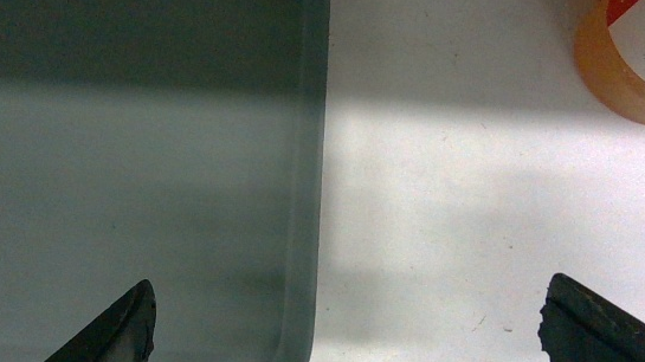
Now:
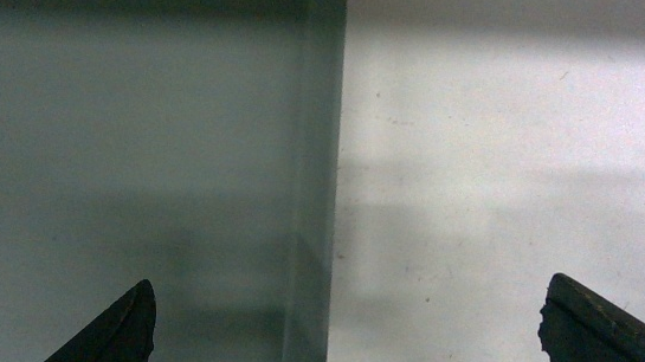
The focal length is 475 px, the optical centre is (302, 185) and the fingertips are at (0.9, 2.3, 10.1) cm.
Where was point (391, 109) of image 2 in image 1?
[362, 144]
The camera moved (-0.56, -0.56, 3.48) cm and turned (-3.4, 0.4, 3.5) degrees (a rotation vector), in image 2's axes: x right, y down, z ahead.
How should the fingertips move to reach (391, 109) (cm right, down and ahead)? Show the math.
Match in image 1: (362, 144)
Lens distortion: small
Without the rotation = (362, 144) rotated by (3.4, -0.4, -3.5) degrees = (356, 112)
Shift in x = 356 − 391 = -35 px
Pixels from centre = 356 − 302 = 54 px
Depth = (focal length × move right − pixels from centre × move ahead) / shift = (475 × (-0.56) − 54 × 3.48) / (-35) = (-266 − 187.92) / (-35) = -453.92 / (-35) = 13.0 cm
Right of the camera = (x − centre x) × depth / focal length = (391 − 302) × 13.0 / 475 = 2.4 cm
Down from the camera = (y − centre y) × depth / focal length = (109 − 185) × 13.0 / 475 = -2.1 cm
Offset = (right, down, depth) − fingertips = (2.4, -2.1, 13.0) − (0.9, 2.3, 10.1) = (1.5, -4.4, 2.9) cm
Between the fingers? no
